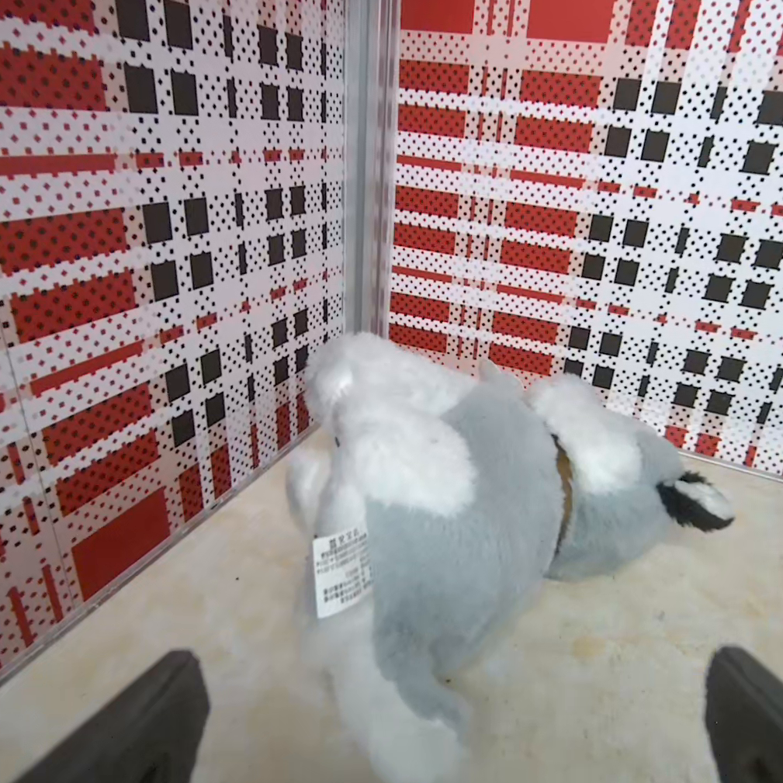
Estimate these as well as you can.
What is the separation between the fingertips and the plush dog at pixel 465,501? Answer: 126 millimetres
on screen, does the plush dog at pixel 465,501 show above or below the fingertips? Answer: above
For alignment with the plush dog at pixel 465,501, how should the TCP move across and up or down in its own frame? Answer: right 6 millimetres, down 55 millimetres
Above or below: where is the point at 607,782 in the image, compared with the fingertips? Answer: below
